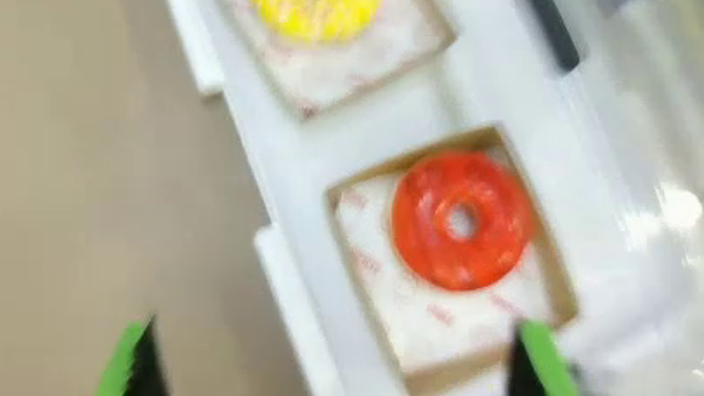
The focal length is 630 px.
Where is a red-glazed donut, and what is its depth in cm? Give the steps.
Position in the image: (462, 261)
Edges: (462, 153), (462, 290)
Size in pixels = 290 - 153 = 137 px
True size ~ 8.8 cm
Depth = focal length * true size / size in pixels = 630 * 8.8 / 137 = 40.5 cm
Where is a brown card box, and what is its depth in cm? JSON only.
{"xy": [427, 382], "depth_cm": 38.0}
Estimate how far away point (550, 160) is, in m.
0.439
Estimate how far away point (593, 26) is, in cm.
26.9
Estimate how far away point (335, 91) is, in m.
0.428
